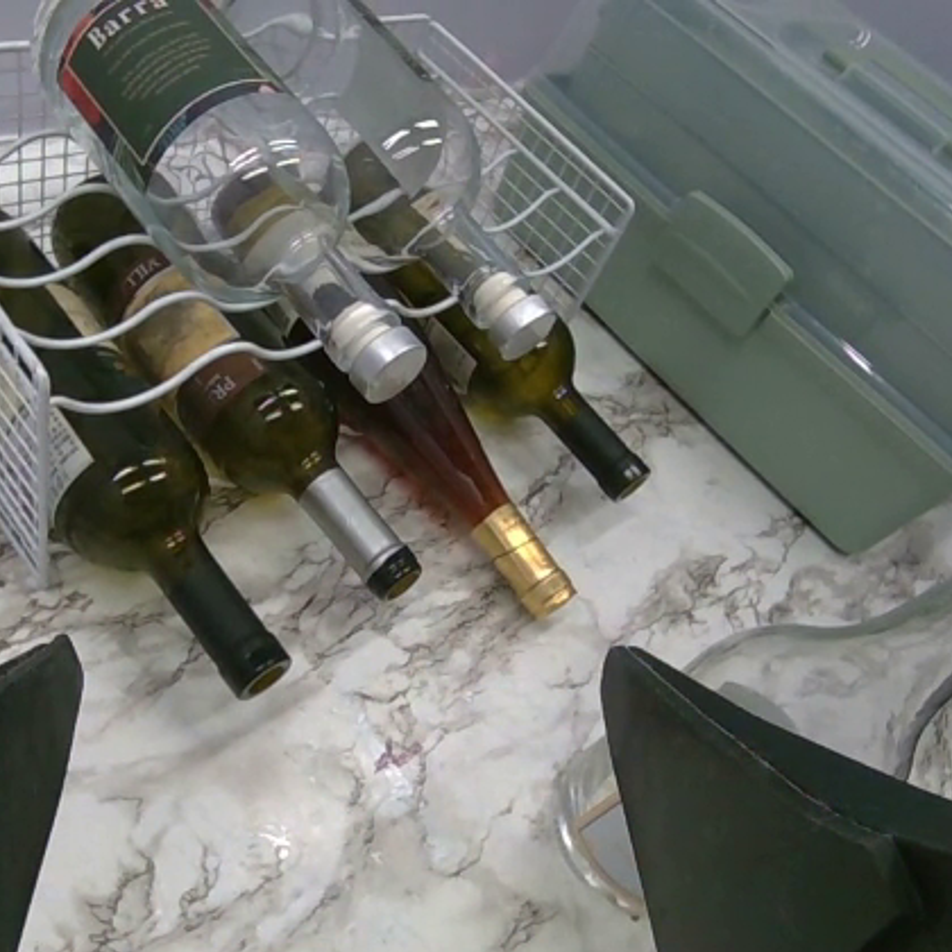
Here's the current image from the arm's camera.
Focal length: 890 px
Suppose the gold cap near (511, 542) is slid to the right in the camera's view while the gripper stays still. Relative to the gripper, is the gold cap near (511, 542) moving toward it or away from it?
[A] toward it
[B] away from it
B
If the gold cap near (511, 542) had been mistakenly moved to exactly where the black-necked bottle near (132, 486) is, which way would it need to go back in the image, right or left?
[A] left
[B] right
B
In a per-half count of items, which half's total, right or left, does the black-necked bottle near (132, 486) not add to?
[A] left
[B] right
B
